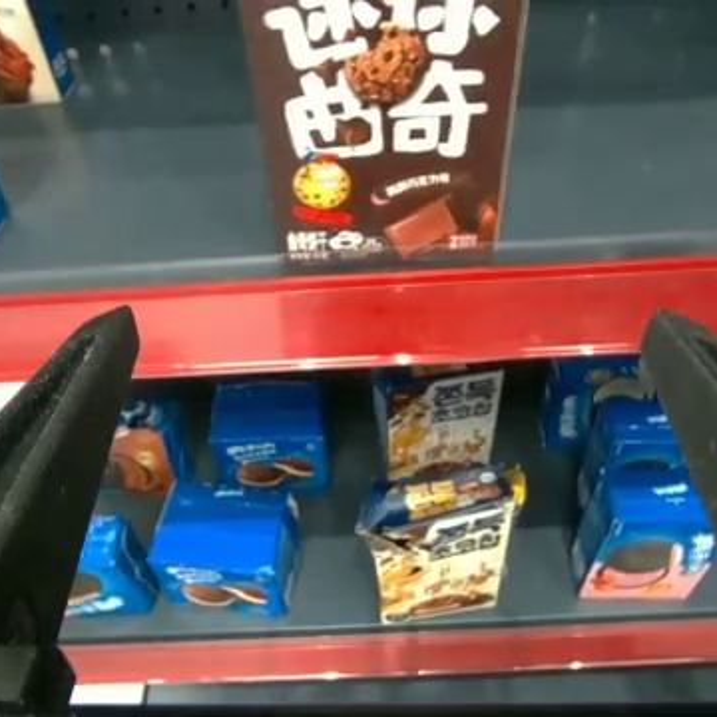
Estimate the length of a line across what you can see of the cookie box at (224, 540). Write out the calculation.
True span ≈ 10.2 cm
Edge pixels: (218, 608), (229, 489)
Span in pixels = sqrt((229 - 218)^2 + (608 - 489)^2) = 120 px
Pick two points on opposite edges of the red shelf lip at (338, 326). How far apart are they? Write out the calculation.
True span ≈ 4.0 cm
Edge pixels: (336, 276), (341, 367)
Span in pixels = sqrt((341 - 336)^2 + (367 - 276)^2) = 91 px
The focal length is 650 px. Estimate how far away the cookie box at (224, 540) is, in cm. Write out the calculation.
Distance from the camera = focal length * true span / span in pixels = 650 * 10.2 / 120 = 55.2 cm
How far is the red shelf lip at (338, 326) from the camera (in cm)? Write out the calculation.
Distance from the camera = focal length * true span / span in pixels = 650 * 4.0 / 91 = 28.6 cm
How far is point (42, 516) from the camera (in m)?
0.087
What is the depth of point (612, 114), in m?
0.342
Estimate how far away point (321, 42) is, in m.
0.208
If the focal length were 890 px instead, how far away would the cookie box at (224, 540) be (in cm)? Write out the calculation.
Distance from the camera = focal length * true span / span in pixels = 890 * 10.2 / 120 = 75.7 cm
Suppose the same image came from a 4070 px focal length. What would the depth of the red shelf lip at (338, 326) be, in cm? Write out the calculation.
Distance from the camera = focal length * true span / span in pixels = 4070 * 4.0 / 91 = 178.9 cm
